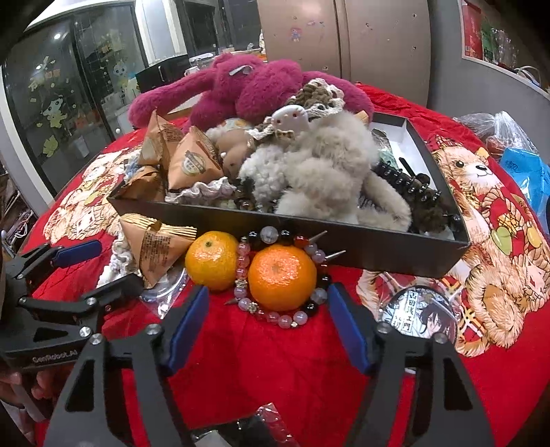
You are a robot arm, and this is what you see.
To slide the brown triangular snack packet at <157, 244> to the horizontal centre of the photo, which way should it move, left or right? Right
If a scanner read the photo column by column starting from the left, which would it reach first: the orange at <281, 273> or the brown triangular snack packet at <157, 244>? The brown triangular snack packet
